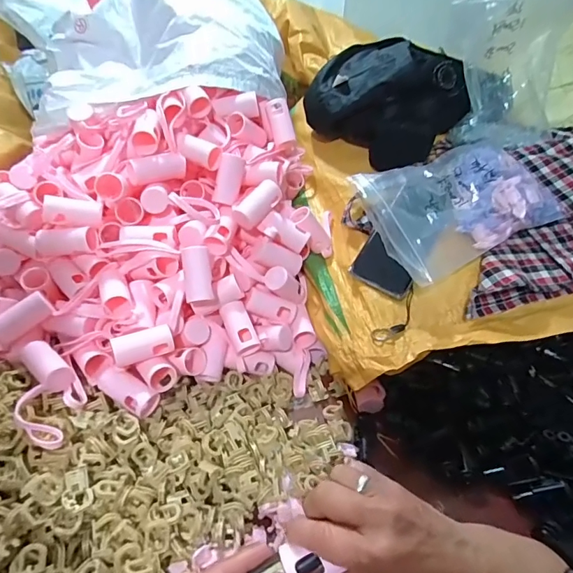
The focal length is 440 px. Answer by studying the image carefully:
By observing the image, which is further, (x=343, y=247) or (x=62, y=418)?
(x=343, y=247)

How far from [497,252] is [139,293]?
16.96 inches

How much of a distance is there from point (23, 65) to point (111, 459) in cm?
81.4

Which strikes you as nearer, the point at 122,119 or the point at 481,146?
the point at 122,119

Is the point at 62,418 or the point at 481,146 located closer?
the point at 62,418

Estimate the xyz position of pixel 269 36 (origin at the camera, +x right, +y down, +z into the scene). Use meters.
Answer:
(-0.027, -0.394, 0.690)

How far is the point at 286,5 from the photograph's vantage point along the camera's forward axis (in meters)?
0.85

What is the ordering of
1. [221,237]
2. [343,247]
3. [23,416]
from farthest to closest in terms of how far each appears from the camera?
[343,247], [221,237], [23,416]

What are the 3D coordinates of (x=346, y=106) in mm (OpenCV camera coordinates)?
(83, -248, 604)

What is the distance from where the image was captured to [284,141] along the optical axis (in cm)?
59.9

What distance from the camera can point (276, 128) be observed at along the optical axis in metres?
0.60

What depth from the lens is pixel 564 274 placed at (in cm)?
52.1

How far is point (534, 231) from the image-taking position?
0.56m

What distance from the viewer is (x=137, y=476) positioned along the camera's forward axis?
430 mm

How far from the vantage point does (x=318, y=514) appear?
0.28 meters

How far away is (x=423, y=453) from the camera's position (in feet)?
1.59

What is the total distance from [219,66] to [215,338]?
0.35m

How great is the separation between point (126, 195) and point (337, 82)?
341 millimetres

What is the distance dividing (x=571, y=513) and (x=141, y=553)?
0.41m

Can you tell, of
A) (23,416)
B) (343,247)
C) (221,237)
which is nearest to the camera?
(23,416)

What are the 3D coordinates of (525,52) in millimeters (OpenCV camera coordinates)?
(316, -308, 577)

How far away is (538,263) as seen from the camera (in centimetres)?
53.0

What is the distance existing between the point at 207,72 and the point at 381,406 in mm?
468
